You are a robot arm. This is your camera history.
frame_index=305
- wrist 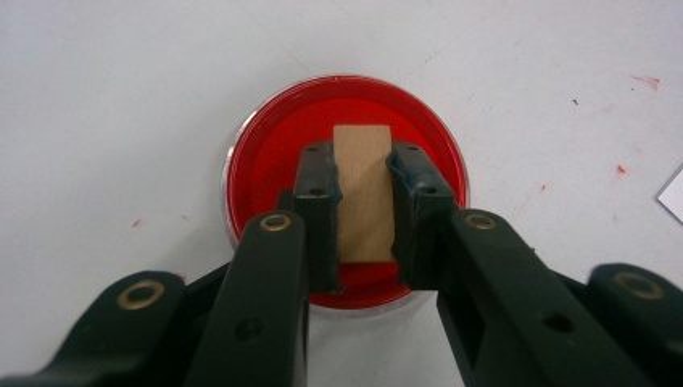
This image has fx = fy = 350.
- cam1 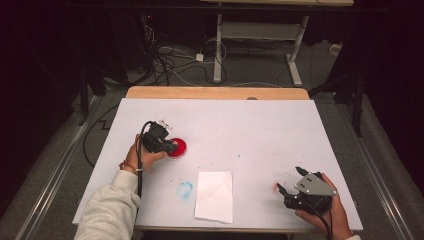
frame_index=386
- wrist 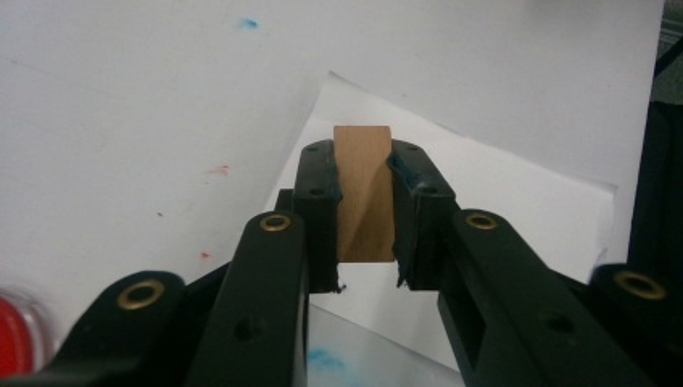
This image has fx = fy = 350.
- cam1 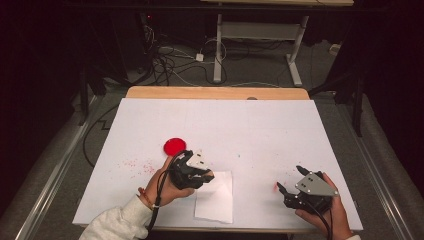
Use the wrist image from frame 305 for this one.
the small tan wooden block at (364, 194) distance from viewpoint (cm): 10
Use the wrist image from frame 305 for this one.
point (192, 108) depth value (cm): 13
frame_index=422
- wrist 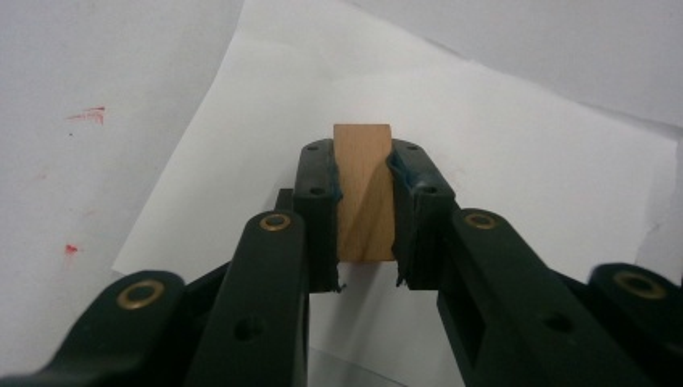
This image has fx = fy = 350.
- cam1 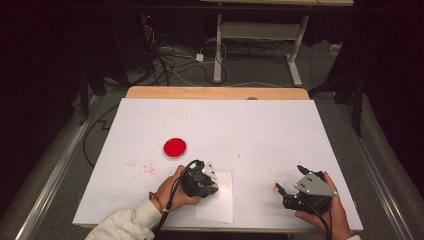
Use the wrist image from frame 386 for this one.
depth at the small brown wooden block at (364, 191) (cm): 9
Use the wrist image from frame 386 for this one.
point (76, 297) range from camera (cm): 16
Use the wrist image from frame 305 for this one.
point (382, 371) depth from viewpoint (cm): 11
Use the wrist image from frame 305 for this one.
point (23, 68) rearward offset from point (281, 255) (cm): 6
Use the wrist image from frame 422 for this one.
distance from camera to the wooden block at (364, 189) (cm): 9
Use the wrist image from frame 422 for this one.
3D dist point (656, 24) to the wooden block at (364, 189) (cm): 13
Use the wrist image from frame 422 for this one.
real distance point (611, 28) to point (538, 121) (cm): 5
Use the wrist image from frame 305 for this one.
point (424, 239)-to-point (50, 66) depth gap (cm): 4
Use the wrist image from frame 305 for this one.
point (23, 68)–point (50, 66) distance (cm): 1
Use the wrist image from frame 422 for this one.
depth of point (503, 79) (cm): 12
